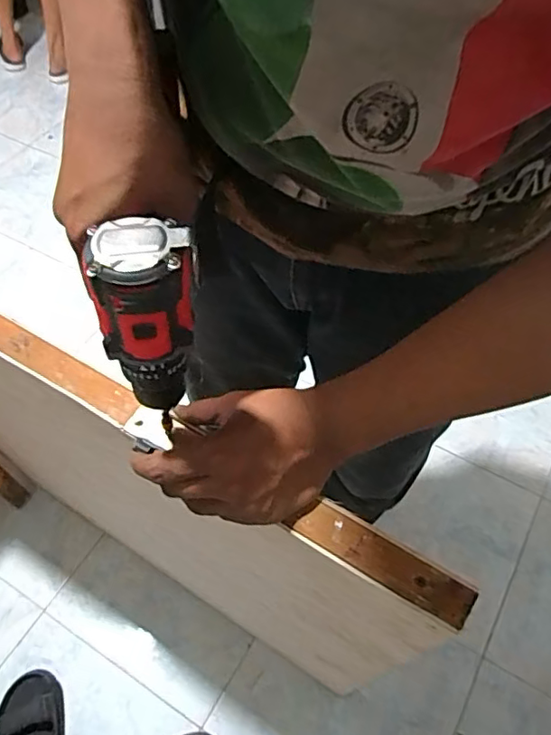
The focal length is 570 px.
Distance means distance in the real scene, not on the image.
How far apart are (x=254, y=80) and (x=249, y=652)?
3.516 ft

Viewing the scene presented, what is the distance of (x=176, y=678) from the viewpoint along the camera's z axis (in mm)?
1075

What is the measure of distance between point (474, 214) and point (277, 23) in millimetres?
228

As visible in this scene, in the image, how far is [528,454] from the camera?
1399 millimetres

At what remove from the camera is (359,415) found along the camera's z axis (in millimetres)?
396

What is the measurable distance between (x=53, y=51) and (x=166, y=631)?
225.0 cm

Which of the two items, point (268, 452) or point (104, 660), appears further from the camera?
point (104, 660)

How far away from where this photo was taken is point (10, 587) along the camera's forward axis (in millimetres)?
1155

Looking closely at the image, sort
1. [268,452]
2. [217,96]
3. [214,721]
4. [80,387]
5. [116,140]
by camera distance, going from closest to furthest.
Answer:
[116,140], [217,96], [268,452], [80,387], [214,721]

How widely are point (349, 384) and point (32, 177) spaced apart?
2.040 m

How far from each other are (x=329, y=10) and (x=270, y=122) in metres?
0.087

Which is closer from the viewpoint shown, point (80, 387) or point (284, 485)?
point (284, 485)

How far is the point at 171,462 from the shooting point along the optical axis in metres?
0.394

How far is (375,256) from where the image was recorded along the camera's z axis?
18.11 inches

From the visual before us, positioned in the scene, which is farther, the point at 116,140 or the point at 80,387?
the point at 80,387

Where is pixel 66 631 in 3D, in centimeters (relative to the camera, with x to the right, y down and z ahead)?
(-42.7, 53.9, 111.0)

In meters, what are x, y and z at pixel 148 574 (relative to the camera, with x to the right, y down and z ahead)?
(-0.264, 0.430, 1.145)

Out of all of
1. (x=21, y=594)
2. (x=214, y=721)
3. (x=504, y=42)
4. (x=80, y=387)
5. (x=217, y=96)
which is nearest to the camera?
(x=504, y=42)

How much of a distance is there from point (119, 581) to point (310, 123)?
1.091 meters

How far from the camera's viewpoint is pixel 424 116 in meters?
0.301

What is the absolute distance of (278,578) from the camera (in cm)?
57.6

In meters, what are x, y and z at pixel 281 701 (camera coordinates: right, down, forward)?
(0.010, 0.640, 1.061)

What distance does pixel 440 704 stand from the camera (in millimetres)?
1071
